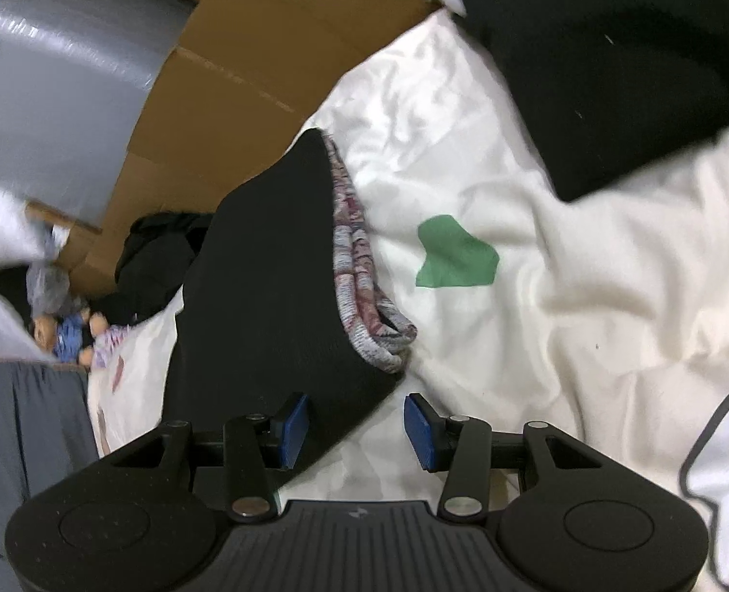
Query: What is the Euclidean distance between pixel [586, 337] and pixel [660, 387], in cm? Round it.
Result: 4
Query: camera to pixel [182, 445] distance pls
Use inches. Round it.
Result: 3
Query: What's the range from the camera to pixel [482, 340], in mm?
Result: 146
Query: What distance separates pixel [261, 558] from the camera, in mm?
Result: 39
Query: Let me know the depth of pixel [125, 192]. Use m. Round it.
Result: 0.54
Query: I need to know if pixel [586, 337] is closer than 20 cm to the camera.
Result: Yes
